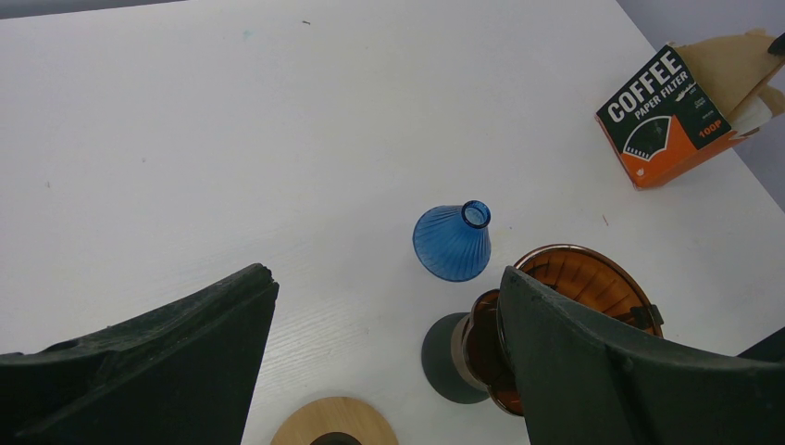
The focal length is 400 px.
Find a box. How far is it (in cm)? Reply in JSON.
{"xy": [693, 104], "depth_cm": 47.2}
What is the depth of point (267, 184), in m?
0.459
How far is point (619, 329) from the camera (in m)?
0.086
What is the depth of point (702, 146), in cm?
47.3
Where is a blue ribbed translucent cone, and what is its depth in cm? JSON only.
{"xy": [451, 238], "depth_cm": 42.3}
